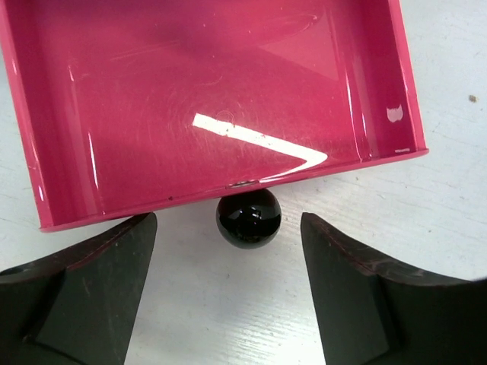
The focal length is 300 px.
Measure how far the black knob at pixel (247,216) is from the gripper's fingertips. Answer in cm.
=> 2.0 cm from the fingertips.
